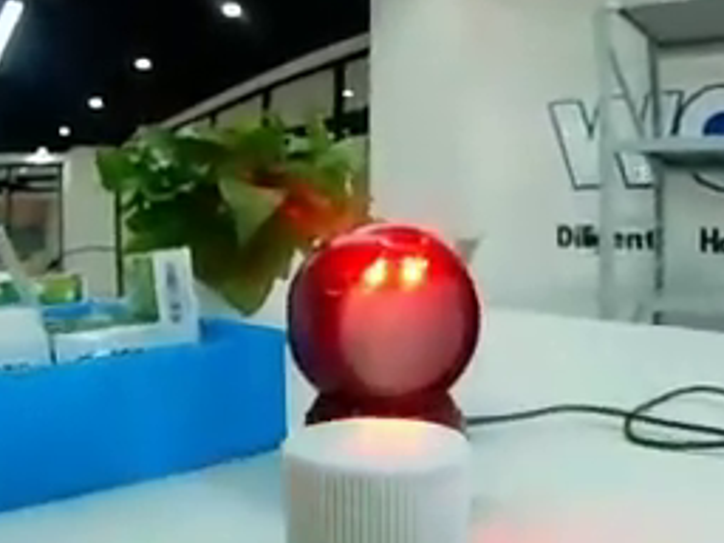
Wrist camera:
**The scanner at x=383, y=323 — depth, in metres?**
0.262

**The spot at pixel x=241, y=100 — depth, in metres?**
5.650

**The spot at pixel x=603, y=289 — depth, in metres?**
2.016

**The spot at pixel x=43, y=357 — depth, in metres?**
0.330

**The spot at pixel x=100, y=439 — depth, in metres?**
0.294

